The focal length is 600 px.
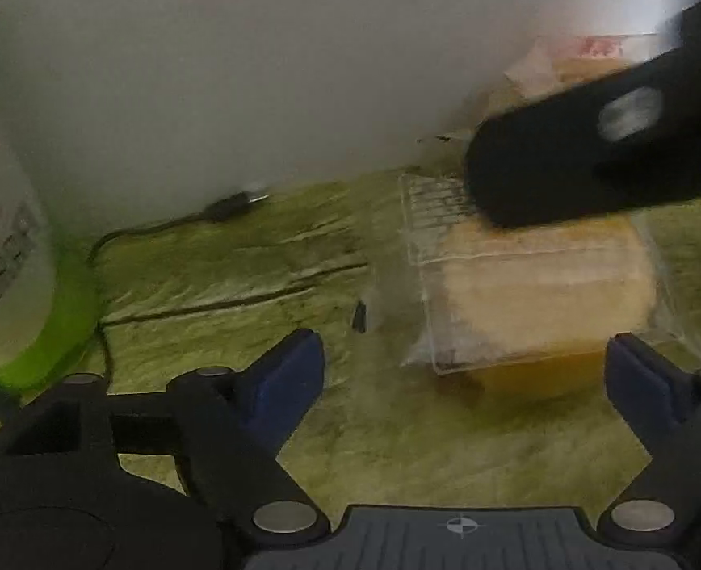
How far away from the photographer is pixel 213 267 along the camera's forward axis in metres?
0.220

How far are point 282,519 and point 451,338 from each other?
10.9 cm

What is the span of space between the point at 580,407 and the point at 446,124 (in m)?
0.133

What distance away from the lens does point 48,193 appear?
23.3 centimetres

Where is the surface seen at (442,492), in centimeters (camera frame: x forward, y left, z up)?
(17.8, -2.6, -6.4)

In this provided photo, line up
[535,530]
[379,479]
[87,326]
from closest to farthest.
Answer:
[535,530] → [379,479] → [87,326]

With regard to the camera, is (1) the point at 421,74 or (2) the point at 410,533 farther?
(1) the point at 421,74

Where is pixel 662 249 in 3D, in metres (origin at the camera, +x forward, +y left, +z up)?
(0.214, -0.120, 0.012)

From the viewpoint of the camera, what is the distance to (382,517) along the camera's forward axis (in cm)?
6.7

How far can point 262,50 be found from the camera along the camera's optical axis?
20.7 centimetres

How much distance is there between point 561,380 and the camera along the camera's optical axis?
18.1 centimetres

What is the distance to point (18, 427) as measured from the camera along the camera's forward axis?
0.087m

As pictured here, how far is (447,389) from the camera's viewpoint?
19.4 cm

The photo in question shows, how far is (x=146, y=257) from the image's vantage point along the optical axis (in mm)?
223

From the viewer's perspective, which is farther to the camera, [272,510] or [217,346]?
[217,346]

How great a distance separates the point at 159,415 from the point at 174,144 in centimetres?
16.4

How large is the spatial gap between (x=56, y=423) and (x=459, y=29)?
7.85 inches
